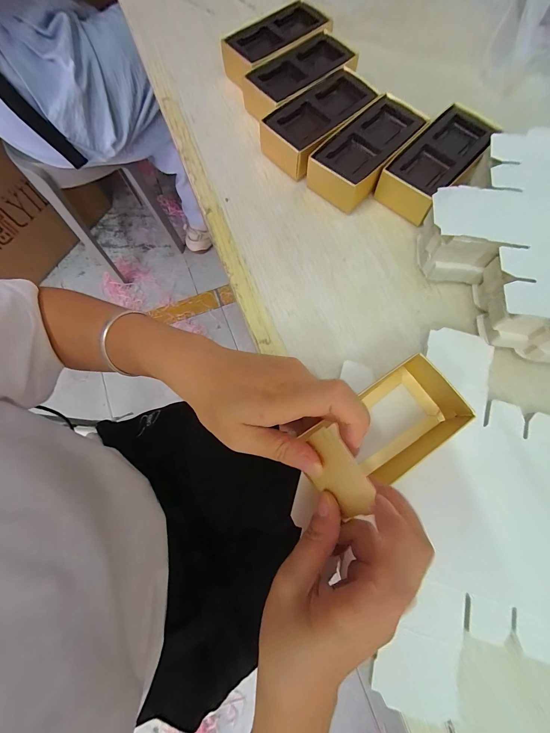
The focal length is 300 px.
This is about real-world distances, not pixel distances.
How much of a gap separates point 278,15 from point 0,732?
612mm

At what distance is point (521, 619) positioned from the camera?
0.192 meters

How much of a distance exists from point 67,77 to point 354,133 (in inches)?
23.85

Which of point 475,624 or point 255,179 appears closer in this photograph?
point 475,624

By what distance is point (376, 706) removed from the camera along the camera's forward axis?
795 millimetres

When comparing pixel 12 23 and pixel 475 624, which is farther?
pixel 12 23

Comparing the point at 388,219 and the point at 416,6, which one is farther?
the point at 416,6

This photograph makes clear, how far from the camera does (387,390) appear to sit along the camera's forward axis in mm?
234

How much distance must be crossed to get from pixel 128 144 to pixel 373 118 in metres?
0.623

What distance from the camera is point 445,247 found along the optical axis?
23.7 cm

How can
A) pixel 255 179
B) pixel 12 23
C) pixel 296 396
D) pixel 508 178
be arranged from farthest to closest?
pixel 12 23 → pixel 255 179 → pixel 508 178 → pixel 296 396

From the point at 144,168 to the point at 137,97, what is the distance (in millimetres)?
651

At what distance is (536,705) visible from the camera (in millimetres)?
186

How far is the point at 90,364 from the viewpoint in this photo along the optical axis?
0.276 m

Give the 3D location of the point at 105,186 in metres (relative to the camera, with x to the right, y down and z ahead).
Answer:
(-0.628, -0.666, 1.101)

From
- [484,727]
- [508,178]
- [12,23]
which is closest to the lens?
[484,727]

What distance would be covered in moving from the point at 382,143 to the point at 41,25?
0.652 metres

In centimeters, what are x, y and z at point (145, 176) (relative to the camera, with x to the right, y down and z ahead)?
(-51.1, -75.4, 117.6)

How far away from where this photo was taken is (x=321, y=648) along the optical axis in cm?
14.0

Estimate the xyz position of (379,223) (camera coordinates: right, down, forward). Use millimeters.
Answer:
(101, -139, 289)

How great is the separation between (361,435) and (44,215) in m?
1.239

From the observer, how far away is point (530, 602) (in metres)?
0.195

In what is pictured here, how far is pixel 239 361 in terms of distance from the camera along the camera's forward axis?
0.201 m
